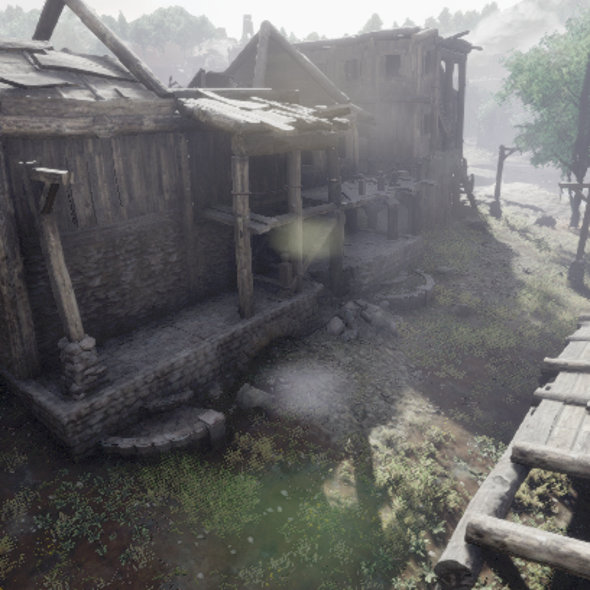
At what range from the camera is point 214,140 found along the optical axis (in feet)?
46.1

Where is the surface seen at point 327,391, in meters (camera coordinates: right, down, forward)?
(0.92, 2.68, 12.81)

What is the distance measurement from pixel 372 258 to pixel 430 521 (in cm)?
1077

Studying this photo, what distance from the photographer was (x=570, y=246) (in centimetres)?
2743

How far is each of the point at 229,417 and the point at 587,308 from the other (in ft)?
53.7

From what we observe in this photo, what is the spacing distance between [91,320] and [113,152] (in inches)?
167

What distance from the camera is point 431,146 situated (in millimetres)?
24699

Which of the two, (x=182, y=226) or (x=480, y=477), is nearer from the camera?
(x=480, y=477)

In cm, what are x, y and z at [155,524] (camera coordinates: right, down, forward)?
(-262, 433, 874)

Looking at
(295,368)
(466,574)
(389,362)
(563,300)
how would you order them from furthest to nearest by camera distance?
1. (563,300)
2. (389,362)
3. (295,368)
4. (466,574)

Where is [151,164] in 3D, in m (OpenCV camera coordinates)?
(-3.82, -3.49, 12.54)

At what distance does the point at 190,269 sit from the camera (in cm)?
1424

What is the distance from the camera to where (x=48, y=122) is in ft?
33.6

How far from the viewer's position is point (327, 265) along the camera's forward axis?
57.8ft

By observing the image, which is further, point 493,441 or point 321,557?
point 493,441

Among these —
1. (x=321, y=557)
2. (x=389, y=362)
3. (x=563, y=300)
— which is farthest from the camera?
(x=563, y=300)

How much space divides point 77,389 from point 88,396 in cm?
30

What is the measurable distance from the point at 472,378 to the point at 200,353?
8402 mm

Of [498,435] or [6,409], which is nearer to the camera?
[6,409]

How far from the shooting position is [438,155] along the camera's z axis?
83.1ft

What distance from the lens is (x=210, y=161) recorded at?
14065 millimetres

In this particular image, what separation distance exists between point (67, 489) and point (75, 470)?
22.3 inches

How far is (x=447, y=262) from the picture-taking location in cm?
2222
